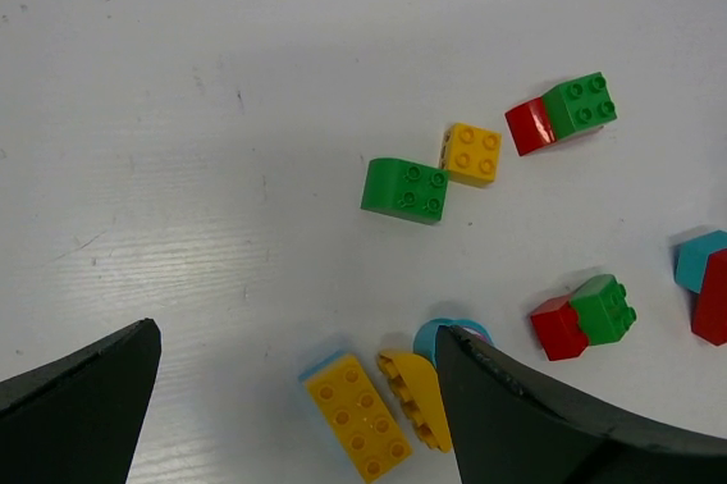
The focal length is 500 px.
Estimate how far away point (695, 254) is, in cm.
33.0
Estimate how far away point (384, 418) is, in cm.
27.0
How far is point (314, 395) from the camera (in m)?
0.268
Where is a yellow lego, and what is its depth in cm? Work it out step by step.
Position in the image: (469, 159)
Opposite edges: (464, 183), (475, 127)
Size in the image = sqrt((475 - 464)**2 + (183 - 127)**2) = 57 px
True size ~ 3.5 cm
Depth = focal length * true size / size in the image = 500 * 3.5 / 57 = 30.7 cm
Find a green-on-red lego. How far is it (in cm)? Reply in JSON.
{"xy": [606, 316], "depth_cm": 29.7}
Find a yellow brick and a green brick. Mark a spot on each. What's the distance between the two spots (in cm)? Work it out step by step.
Yellow brick: at (341, 389), depth ~ 27.0 cm
Green brick: at (407, 191), depth ~ 30.0 cm
Gap in the image plane ~ 11.9 cm
Depth gap = 30.0 - 27.0 = 3.0 cm
Straight-line distance = sqrt(gap in the image plane**2 + depth gap**2) = sqrt(11.9**2 + 3.0**2) = 12.3 cm
